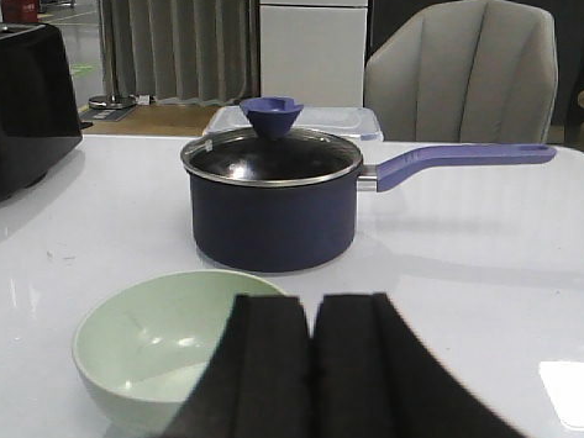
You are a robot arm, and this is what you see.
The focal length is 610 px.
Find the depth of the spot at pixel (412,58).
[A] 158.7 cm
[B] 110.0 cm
[A]
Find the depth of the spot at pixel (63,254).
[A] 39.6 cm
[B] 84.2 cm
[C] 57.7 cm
[C]
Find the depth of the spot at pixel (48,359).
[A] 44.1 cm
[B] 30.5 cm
[A]
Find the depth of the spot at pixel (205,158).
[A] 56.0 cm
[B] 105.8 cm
[A]
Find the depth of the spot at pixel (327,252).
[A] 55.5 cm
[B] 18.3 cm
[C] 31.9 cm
[A]
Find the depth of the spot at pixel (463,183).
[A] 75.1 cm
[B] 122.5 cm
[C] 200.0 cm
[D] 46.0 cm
[A]
